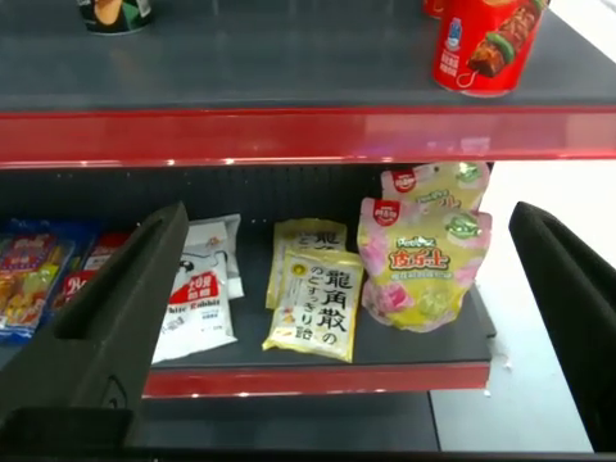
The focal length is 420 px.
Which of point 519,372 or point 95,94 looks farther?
point 519,372

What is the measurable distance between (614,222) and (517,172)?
1.248ft

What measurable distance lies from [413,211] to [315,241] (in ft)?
0.744

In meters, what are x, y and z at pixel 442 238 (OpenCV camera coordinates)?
(0.176, 0.009, 0.549)

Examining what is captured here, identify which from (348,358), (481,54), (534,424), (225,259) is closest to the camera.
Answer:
(481,54)

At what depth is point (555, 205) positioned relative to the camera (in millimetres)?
1575

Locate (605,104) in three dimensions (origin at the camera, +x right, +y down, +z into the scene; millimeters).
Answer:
(213, -91, 299)

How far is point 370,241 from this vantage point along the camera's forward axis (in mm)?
576

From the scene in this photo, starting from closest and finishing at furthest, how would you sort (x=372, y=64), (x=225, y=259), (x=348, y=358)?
(x=372, y=64) → (x=348, y=358) → (x=225, y=259)

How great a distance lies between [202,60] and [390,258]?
0.349 meters

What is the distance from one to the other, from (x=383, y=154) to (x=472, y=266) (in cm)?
31.8

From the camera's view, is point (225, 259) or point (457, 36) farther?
point (225, 259)

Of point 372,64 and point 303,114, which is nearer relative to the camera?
point 303,114

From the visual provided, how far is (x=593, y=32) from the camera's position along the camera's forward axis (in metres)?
2.512

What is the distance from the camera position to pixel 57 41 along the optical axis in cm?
39.8

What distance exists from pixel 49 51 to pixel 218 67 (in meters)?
0.160

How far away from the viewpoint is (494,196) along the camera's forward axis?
160.3 centimetres

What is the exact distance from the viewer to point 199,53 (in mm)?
369

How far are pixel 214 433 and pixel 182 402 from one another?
10.6 cm

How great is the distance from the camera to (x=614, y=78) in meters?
0.318

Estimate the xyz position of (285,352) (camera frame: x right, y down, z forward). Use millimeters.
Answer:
(-30, 176, 617)

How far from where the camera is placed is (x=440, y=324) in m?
0.643

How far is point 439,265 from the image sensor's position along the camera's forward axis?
0.565m
